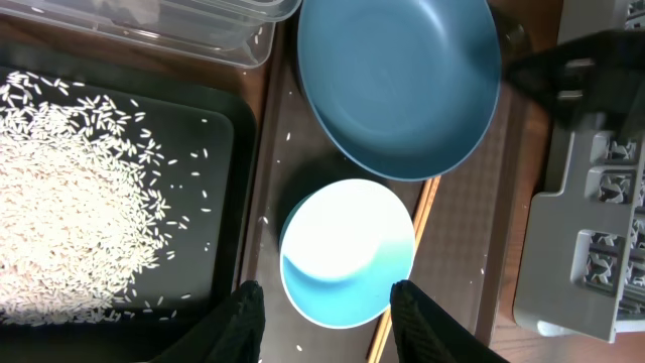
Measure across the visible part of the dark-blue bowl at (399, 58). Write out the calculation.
Real span ≈ 18.3 cm
Opposite edges: (304, 90), (498, 90)
Apparent span = 498 − 304 = 194 px
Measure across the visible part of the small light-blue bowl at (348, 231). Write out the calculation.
Real span ≈ 12.5 cm
Opposite edges: (347, 180), (347, 328)
Apparent span = 328 − 180 = 148 px
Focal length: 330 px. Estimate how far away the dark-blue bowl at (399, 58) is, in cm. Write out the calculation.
Depth = focal length × real span ÷ apparent span = 330 × 18.3 ÷ 194 = 31.1 cm
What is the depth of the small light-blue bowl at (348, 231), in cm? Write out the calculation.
Depth = focal length × real span ÷ apparent span = 330 × 12.5 ÷ 148 = 27.9 cm
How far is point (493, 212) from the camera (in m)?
0.382
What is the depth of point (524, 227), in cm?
40.9
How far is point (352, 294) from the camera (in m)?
0.295
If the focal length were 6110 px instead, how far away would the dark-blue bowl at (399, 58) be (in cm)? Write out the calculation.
Depth = focal length × real span ÷ apparent span = 6110 × 18.3 ÷ 194 = 576.4 cm
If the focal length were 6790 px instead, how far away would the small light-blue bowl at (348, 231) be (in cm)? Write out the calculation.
Depth = focal length × real span ÷ apparent span = 6790 × 12.5 ÷ 148 = 573.5 cm
